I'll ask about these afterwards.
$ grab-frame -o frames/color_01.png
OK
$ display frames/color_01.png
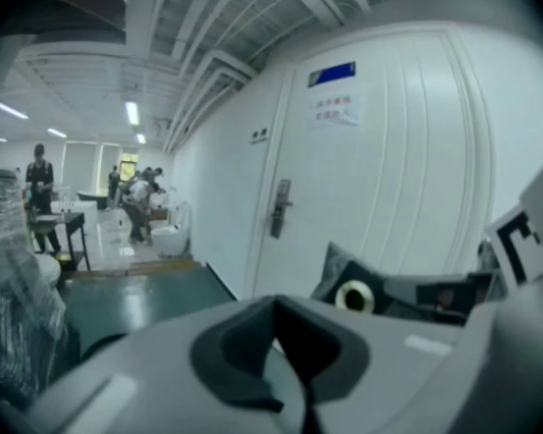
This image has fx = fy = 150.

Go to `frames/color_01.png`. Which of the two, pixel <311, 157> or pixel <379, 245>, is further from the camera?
pixel <311, 157>
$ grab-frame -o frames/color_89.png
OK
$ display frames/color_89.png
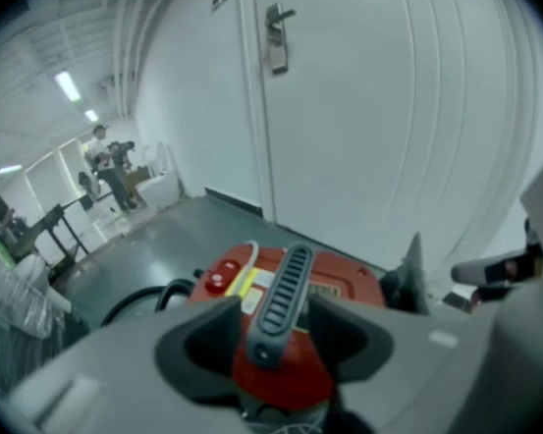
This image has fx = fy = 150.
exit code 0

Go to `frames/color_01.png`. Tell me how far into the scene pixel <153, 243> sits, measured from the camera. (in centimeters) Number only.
213.0
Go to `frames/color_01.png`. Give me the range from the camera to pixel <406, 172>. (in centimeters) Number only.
40.7
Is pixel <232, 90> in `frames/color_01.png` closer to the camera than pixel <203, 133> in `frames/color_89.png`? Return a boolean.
false
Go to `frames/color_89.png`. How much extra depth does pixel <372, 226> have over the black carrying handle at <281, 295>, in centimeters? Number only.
41.8
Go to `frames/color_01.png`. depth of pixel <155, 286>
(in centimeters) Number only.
118.7
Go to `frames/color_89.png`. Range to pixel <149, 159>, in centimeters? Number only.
230.6
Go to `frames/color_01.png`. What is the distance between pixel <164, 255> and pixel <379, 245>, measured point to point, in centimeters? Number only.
294.7
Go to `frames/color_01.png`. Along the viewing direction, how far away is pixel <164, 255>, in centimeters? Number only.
223.7
